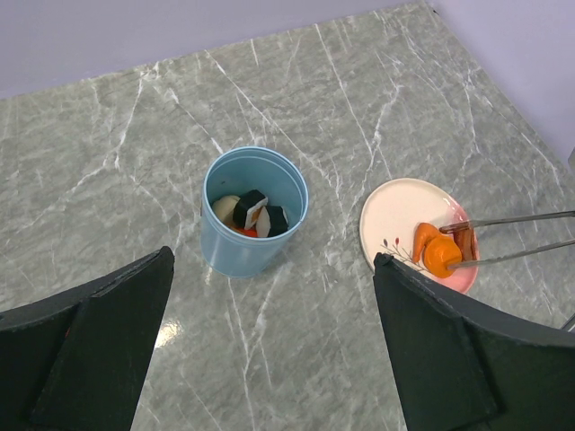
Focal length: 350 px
Input: I'm aiming for the orange round seen at (442, 253): left or right from here?
Output: right
Input: Would moving the gripper 9.5 centimetres in its pointing direction leave it still before the orange round seen at (442, 253)?
Output: yep
Input: In 3D, how far are the fingertips from the sushi roll seen at (272, 224) (cm)? Number only.
Output: 26.6
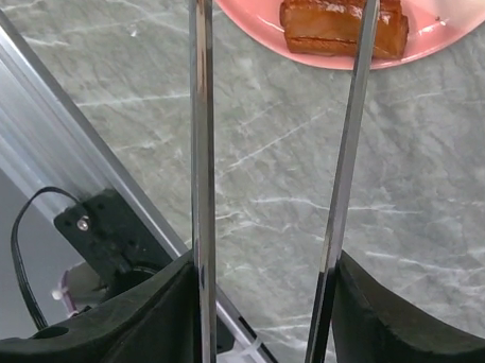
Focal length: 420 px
Input: I'm aiming for the food seen at (319, 20): left or right from here?
Output: right
Input: Would moving the gripper 7 centimetres in its pointing direction leave it still before the food seen at (319, 20)?
Output: yep
